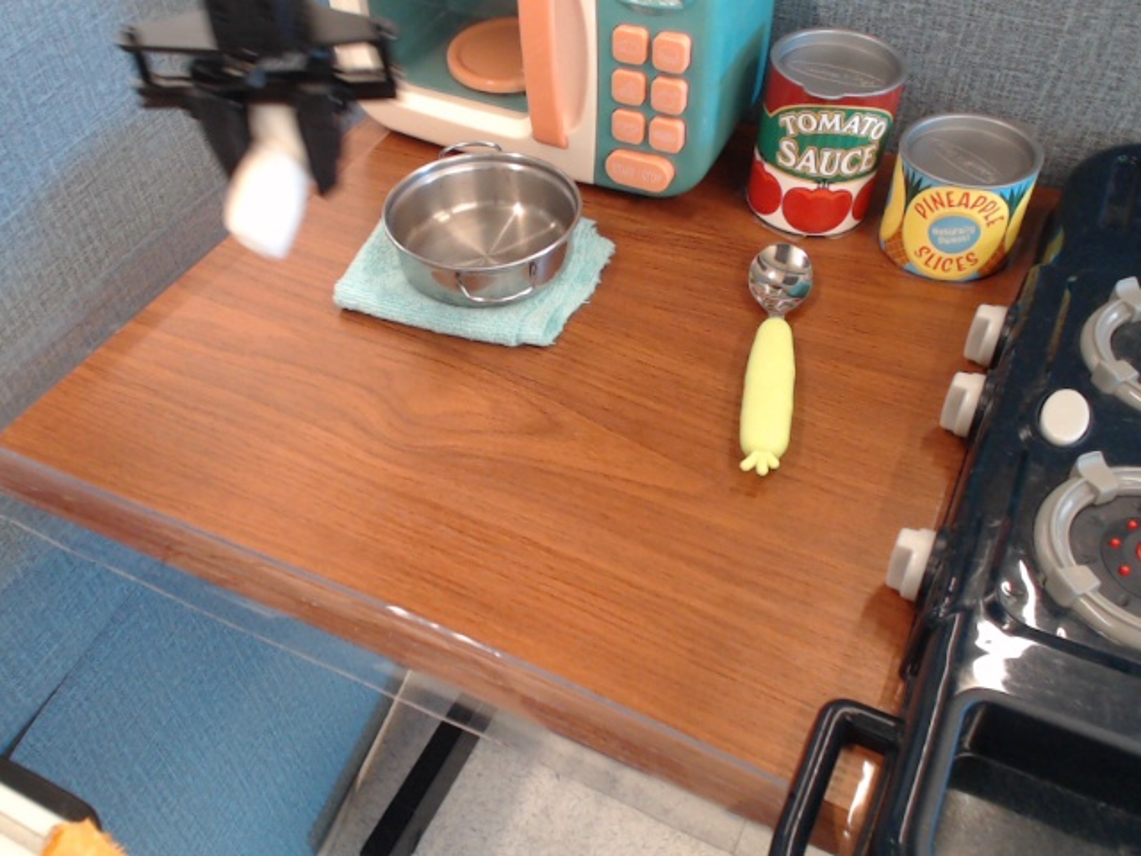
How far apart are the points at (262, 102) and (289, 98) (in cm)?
1.1
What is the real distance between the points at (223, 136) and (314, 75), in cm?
4.4
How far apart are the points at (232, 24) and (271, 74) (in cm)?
3.2
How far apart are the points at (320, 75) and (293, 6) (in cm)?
2.6
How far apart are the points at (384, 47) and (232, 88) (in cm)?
6.2
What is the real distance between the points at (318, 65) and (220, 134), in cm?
4.8
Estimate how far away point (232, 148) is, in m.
0.428
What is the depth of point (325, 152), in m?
0.431
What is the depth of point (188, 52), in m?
0.400
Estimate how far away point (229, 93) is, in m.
0.415
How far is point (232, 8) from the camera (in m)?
0.385
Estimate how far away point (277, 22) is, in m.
0.390
